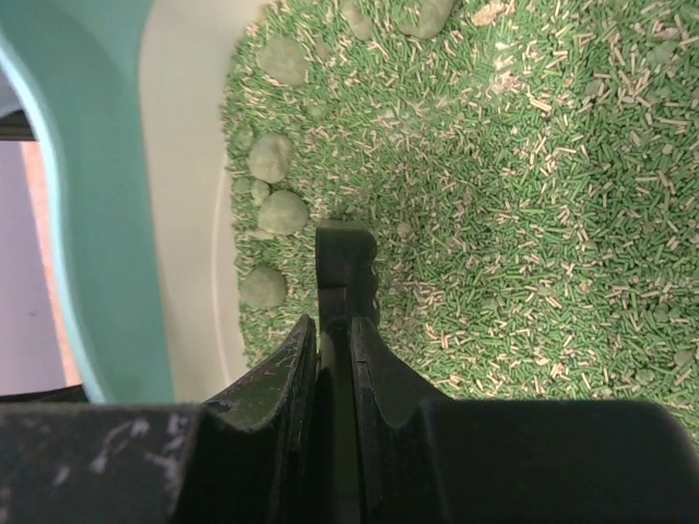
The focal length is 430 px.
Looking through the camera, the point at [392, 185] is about 262 mm away.
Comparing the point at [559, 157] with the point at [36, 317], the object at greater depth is the point at [36, 317].
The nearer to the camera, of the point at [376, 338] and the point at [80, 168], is the point at [376, 338].
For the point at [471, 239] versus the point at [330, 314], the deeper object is the point at [471, 239].
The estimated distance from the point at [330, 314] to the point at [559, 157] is 136 mm.
